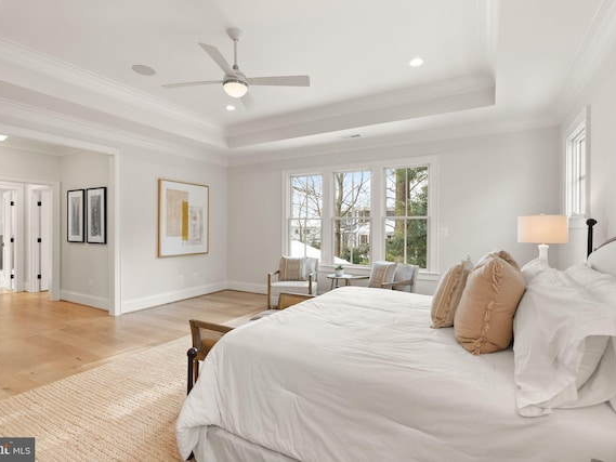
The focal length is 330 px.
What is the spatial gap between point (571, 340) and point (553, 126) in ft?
13.1

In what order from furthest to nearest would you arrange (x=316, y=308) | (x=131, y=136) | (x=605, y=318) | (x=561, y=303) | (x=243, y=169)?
(x=243, y=169), (x=131, y=136), (x=316, y=308), (x=561, y=303), (x=605, y=318)

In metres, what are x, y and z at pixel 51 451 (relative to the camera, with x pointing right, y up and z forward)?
(-1.49, -1.28, 1.92)

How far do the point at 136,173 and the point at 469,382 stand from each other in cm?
527

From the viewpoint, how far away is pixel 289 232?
619cm

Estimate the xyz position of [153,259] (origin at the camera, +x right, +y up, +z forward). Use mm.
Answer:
(-2523, -459, 5413)

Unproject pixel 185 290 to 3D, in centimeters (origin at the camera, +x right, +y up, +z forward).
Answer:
(-219, -107, 595)

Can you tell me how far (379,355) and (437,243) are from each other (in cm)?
364

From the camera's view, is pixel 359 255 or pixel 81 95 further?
pixel 359 255

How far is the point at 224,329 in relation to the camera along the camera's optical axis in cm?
205

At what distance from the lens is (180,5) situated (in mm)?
2637

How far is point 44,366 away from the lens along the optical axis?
3.08 metres

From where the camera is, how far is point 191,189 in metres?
6.00

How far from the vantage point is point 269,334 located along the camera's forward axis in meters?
1.81

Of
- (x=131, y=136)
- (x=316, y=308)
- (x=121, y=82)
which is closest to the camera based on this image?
(x=316, y=308)

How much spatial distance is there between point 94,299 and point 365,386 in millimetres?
5428

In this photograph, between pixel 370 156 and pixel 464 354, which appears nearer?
pixel 464 354

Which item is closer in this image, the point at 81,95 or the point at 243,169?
the point at 81,95

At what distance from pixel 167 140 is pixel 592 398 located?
220 inches

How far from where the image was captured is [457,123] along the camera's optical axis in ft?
14.6

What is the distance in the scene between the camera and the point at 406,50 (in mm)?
3269

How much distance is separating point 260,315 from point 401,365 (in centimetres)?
152

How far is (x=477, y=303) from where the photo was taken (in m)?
1.66
